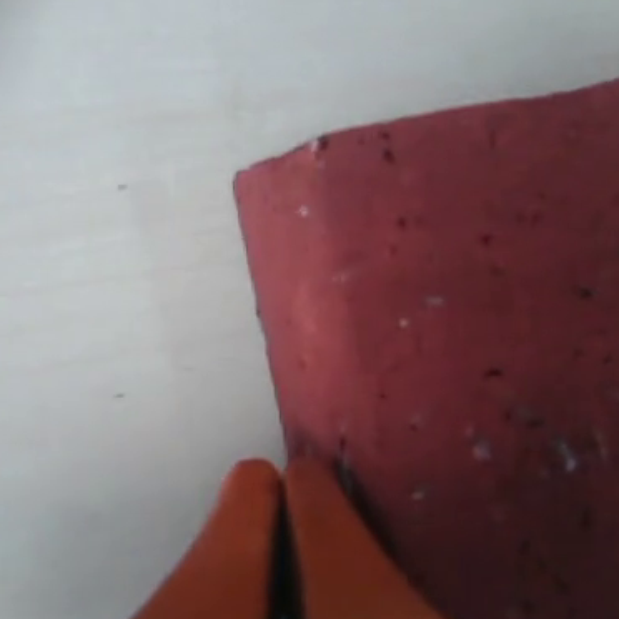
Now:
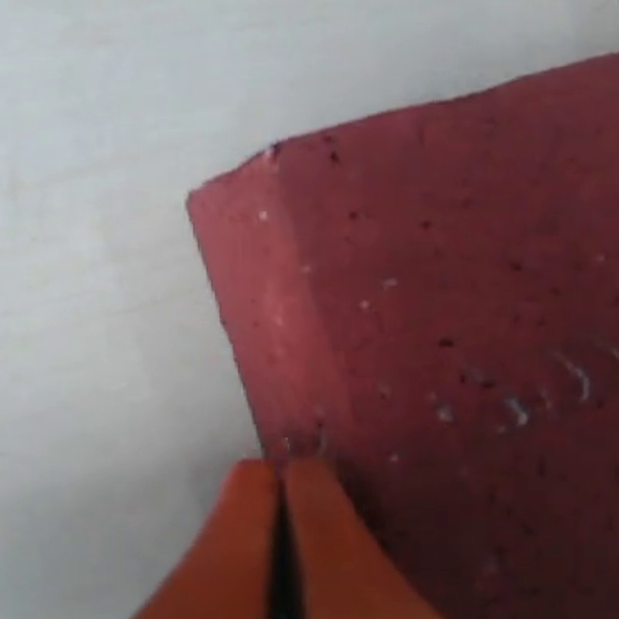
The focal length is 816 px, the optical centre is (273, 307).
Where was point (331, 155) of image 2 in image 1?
moved
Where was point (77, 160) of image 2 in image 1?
[264, 76]
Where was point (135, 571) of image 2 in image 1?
hidden
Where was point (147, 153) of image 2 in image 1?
[333, 75]
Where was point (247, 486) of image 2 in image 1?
on the gripper
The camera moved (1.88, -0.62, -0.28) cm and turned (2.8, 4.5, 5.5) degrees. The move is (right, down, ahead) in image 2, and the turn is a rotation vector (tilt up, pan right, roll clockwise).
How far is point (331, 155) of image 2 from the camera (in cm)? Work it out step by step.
In image 1: it moved, so can't triangulate
Estimated depth ≈ 11.1 cm
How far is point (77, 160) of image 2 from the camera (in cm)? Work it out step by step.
In image 1: (264, 76)
Lens distortion: small
Without the rotation = (264, 76) rotated by (-2.8, -4.5, -5.5) degrees = (180, 122)
Parallax in x = 180 − 77 = 103 px
Pixels from centre = 180 − 273 = -93 px
Depth = (focal length × move right − pixels from centre × move ahead) ÷ parallax = (816 × 1.88 − (-93) × (-0.28)) ÷ 103 = (1534.08 − 26.04) ÷ 103 = 1508.04 ÷ 103 = 14.6 cm
